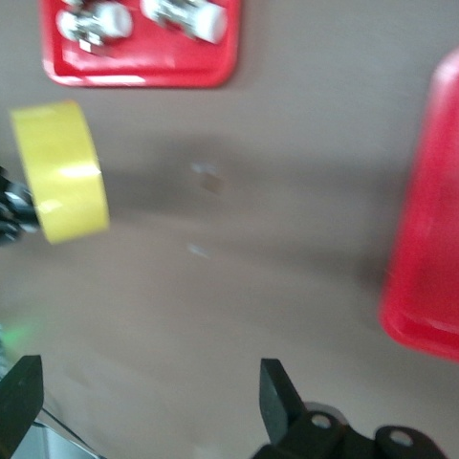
(1) what sideways move puts the gripper in line with the small component near [201, 18]? (in centimetres)
Solution: 4.0 to the right
(2) How much distance separates the camera from the small component near [201, 18]? (in centimetres) Just the number.
Solution: 44.1
(3) From the gripper's perspective, how far above or below its aim is the small component near [201, 18]? (in centimetres)
Solution: 28.0 up
